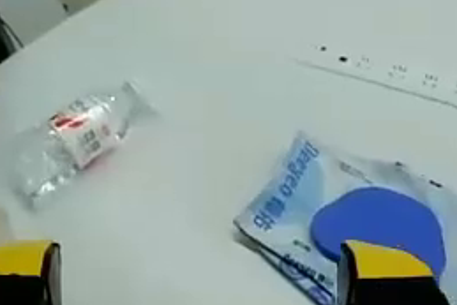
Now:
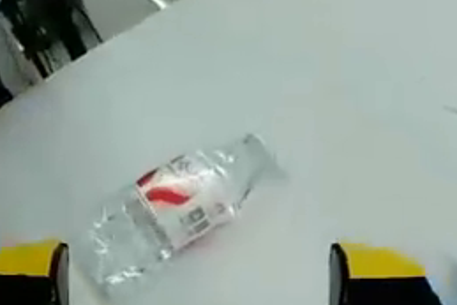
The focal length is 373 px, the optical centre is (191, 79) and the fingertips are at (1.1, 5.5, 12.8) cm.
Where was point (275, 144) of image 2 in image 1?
[149, 93]
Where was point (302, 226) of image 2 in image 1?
[177, 149]
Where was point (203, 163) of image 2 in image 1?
[93, 102]
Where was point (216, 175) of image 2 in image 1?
[103, 110]
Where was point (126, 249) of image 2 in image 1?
[41, 167]
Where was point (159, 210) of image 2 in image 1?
[64, 134]
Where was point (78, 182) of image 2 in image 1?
[6, 136]
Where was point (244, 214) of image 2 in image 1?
[128, 141]
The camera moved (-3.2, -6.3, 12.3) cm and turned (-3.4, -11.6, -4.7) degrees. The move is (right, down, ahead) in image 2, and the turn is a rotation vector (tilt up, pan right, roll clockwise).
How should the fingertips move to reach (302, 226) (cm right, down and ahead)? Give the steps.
In image 1: (177, 149)
Lens distortion: too large to triangulate
Depth ≈ 25.2 cm
Right of the camera ≈ 8.2 cm
Down from the camera ≈ 10.9 cm
From the fingertips = (right, down, depth) - fingertips = (8.2, 10.9, 25.2) - (1.1, 5.5, 12.8) = (7.1, 5.4, 12.4) cm
Between the fingers? no
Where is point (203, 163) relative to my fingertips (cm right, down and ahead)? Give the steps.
In image 1: (93, 102)
Lens distortion: small
Without the rotation = (93, 102) rotated by (3.4, 11.6, 4.7) degrees = (170, 75)
Parallax in y = 75 - 163 = -88 px
Pixels from centre = 75 - 79 = -4 px
Depth = (focal length * move down - pixels from centre * move ahead) / parallax = (373 * (-6.3) - (-4) * 12.3) / (-88) = (-2349.9 - (-49.2)) / (-88) = -2300.7 / (-88) = 26.1 cm
Right of the camera = (x - centre x) * depth / focal length = (203 - 191) * 26.1 / 373 = 0.8 cm
Down from the camera = (y - centre y) * depth / focal length = (163 - 79) * 26.1 / 373 = 5.9 cm
From the fingertips = (right, down, depth) - fingertips = (0.8, 5.9, 26.1) - (1.1, 5.5, 12.8) = (-0.3, 0.4, 13.3) cm
Between the fingers? no
